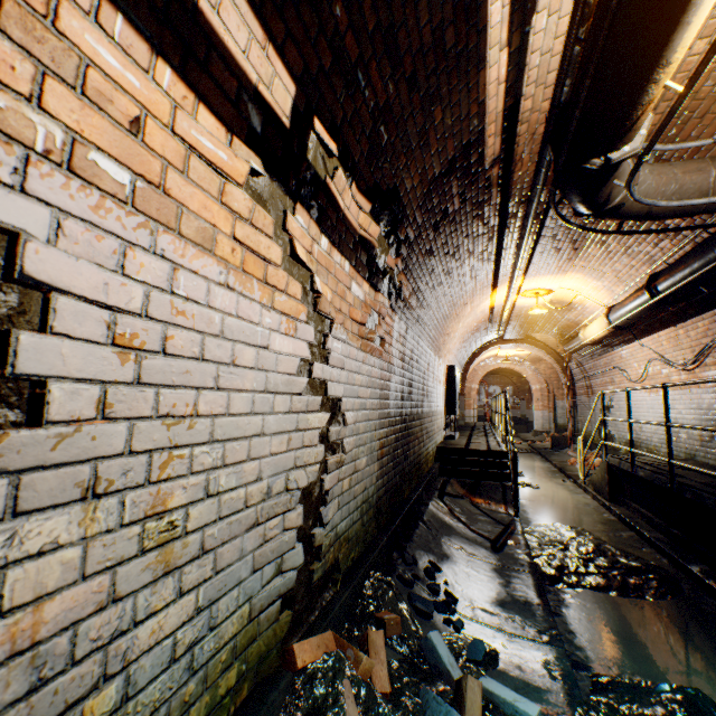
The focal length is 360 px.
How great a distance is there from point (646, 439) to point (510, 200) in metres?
7.11

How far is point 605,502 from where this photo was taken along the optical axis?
6770 millimetres

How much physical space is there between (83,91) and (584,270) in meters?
8.71

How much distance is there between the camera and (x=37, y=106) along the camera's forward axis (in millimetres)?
740

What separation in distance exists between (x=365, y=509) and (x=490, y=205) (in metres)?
4.12

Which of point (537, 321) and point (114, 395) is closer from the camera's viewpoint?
point (114, 395)

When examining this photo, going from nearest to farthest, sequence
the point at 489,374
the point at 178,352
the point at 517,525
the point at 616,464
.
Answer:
the point at 178,352 < the point at 517,525 < the point at 616,464 < the point at 489,374

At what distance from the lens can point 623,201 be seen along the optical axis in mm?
2961

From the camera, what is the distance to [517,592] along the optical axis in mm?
3387

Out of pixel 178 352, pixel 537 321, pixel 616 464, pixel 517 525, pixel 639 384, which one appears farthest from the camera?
pixel 537 321

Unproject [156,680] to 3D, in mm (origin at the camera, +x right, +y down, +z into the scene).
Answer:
(-581, 928, 1029)

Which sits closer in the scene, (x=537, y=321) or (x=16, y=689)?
(x=16, y=689)

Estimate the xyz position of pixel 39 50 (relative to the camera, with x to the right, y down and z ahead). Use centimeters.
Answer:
(-66, -63, 74)

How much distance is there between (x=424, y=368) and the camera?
5.95 meters

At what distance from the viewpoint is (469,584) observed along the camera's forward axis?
3389 mm

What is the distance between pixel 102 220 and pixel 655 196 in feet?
12.8

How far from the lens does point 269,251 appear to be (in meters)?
1.51

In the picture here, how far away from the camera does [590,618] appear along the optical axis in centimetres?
324

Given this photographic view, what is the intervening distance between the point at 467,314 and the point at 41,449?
906 cm

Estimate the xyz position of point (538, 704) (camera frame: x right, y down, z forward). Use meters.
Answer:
(1.07, 2.05, 2.12)

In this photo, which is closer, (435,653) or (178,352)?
(178,352)

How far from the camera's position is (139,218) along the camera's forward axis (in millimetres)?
967

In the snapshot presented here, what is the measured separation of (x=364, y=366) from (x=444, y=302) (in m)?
4.07
